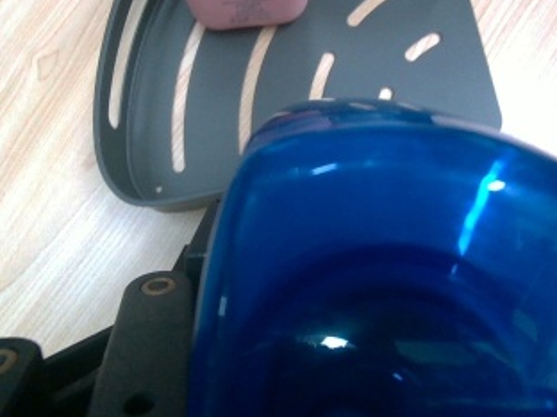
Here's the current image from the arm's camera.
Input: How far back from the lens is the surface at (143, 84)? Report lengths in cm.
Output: 23.2 cm
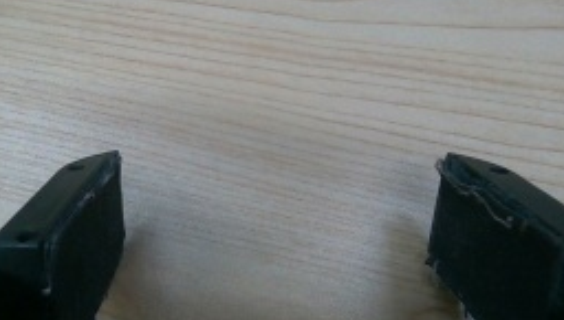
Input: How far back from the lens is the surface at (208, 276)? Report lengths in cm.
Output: 10.0 cm
